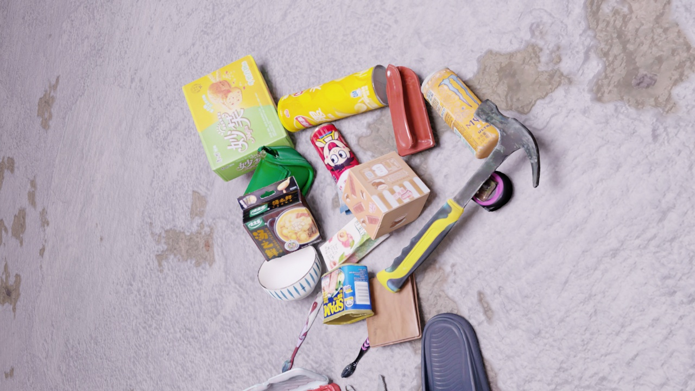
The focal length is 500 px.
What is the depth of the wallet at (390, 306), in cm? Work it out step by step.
Opposite edges: (376, 277), (376, 347)
Physical span ~ 11.5 cm
Span in pixels = 347 - 277 = 70 px
Depth = focal length * physical span / span in pixels = 500 * 11.5 / 70 = 82.1 cm
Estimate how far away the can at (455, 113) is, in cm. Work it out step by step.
Opposite edges: (431, 73), (494, 147)
Physical span ~ 14.5 cm
Span in pixels = sqrt((494 - 431)**2 + (147 - 73)**2) = 97 px
Depth = focal length * physical span / span in pixels = 500 * 14.5 / 97 = 74.7 cm
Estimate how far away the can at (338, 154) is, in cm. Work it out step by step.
Opposite edges: (313, 131), (343, 186)
Physical span ~ 11.1 cm
Span in pixels = sqrt((343 - 313)**2 + (186 - 131)**2) = 63 px
Depth = focal length * physical span / span in pixels = 500 * 11.1 / 63 = 88.1 cm
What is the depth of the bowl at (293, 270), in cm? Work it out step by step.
Opposite edges: (259, 283), (320, 262)
Physical span ~ 11.9 cm
Span in pixels = sqrt((320 - 259)**2 + (283 - 262)**2) = 65 px
Depth = focal length * physical span / span in pixels = 500 * 11.9 / 65 = 91.5 cm
